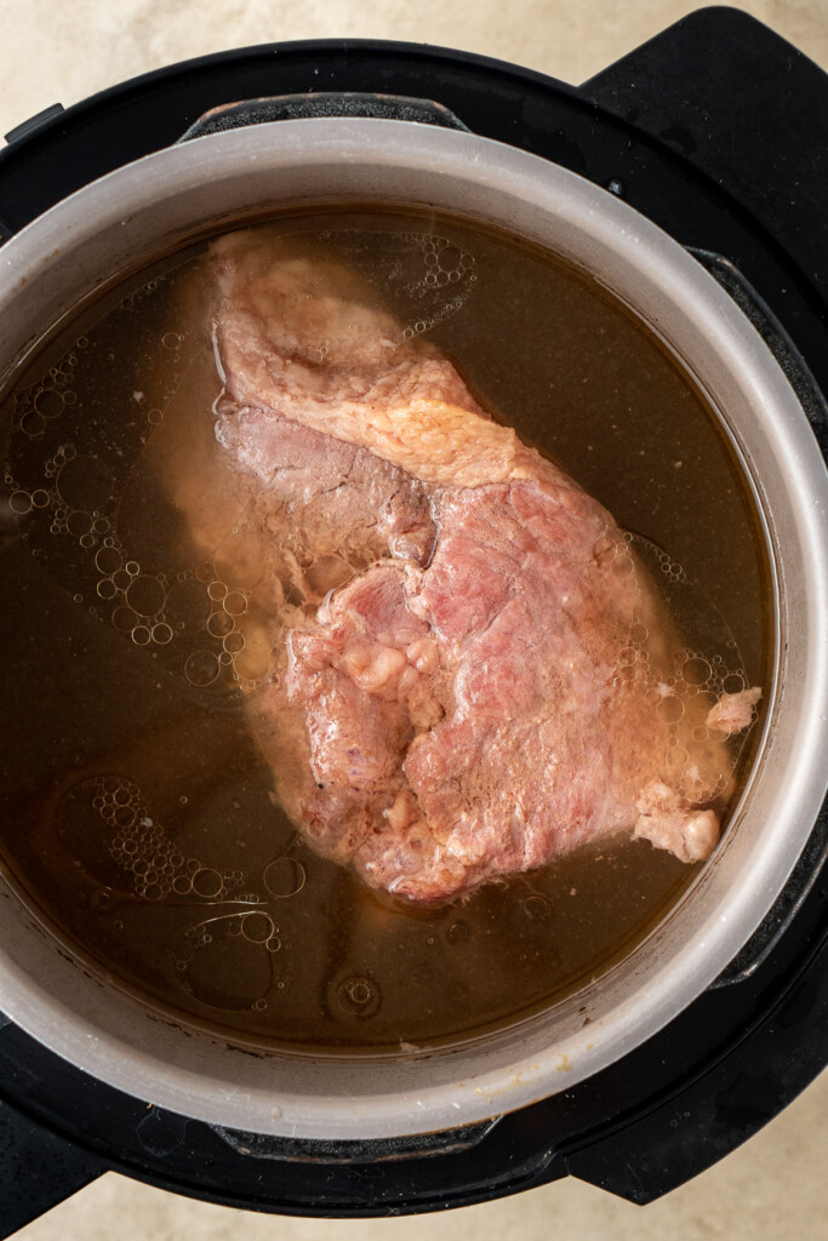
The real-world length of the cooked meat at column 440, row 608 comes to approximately 7 inches.
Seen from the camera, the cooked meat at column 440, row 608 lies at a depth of 12 inches.
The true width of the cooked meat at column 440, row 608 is 4 inches.
